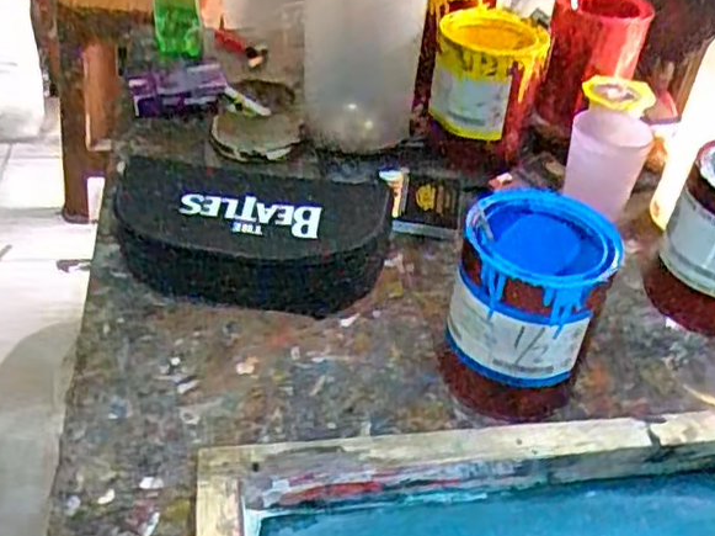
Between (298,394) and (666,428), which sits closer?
(666,428)

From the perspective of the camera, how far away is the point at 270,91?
35.70 inches

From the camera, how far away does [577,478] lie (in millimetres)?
544

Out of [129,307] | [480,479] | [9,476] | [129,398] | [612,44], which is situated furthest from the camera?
[9,476]

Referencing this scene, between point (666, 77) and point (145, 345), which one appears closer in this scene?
point (145, 345)

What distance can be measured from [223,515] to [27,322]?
4.132 feet

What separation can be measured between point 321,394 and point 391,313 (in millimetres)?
116

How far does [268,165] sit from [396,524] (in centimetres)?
44.1

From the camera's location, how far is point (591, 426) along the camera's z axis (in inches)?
21.44

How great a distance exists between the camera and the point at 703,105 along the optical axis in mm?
788

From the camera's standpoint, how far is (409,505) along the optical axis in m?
0.523

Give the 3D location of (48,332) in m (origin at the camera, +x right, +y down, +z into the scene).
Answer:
(-0.489, 0.102, 1.284)

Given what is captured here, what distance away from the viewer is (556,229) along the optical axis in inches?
22.54

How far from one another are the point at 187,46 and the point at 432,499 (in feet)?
2.459

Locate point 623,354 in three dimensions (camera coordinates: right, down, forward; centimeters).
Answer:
(22.7, 7.4, 66.6)

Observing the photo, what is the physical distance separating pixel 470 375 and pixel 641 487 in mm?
151

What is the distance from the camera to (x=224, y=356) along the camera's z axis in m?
0.631

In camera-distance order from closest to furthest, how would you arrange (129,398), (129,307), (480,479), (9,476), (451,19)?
(480,479), (129,398), (129,307), (451,19), (9,476)

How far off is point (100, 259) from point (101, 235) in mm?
24

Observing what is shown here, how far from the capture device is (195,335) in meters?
0.642

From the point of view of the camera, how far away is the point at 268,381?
61.8cm

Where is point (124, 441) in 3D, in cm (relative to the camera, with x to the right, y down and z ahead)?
(-16.2, 12.1, 56.1)
